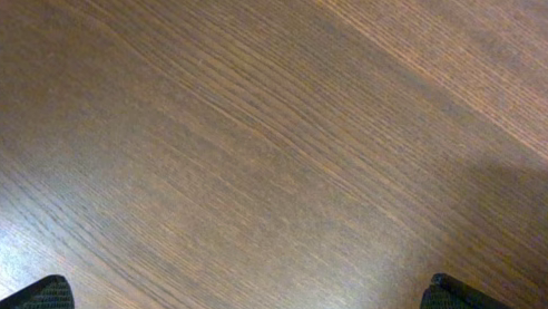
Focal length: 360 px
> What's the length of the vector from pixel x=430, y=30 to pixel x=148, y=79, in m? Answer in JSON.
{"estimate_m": 0.218}
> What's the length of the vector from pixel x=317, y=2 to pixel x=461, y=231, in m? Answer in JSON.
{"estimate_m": 0.208}
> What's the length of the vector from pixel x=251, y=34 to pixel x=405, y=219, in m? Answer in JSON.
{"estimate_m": 0.188}
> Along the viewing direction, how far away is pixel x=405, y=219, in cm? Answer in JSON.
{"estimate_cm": 28.8}
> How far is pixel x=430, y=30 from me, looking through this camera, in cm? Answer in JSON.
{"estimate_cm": 27.7}
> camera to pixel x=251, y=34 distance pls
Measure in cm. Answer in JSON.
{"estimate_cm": 27.9}
